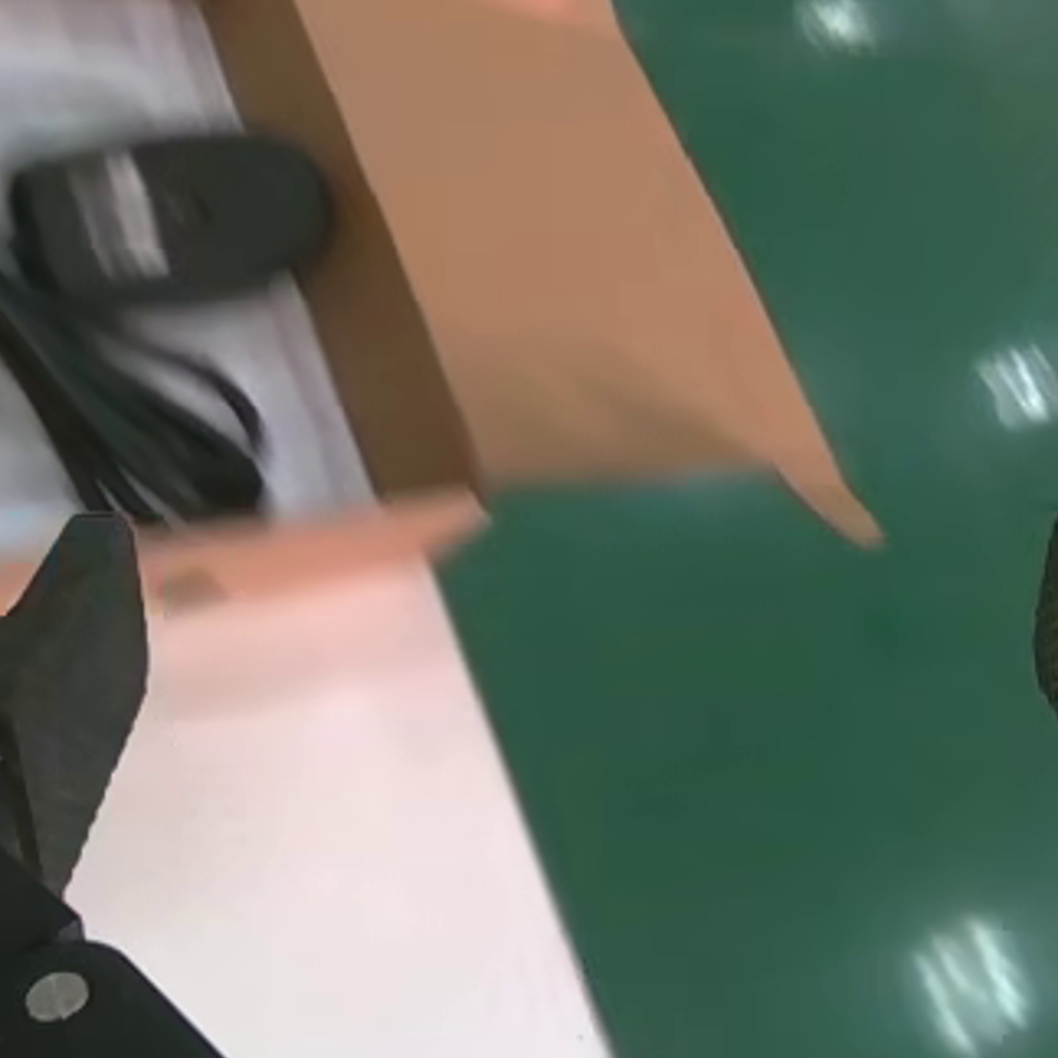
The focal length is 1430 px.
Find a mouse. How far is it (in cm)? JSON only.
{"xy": [168, 207], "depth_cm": 42.1}
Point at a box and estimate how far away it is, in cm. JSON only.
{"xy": [561, 230], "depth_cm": 50.2}
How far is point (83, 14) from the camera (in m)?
0.474
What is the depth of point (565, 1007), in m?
0.431
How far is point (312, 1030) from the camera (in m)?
0.382
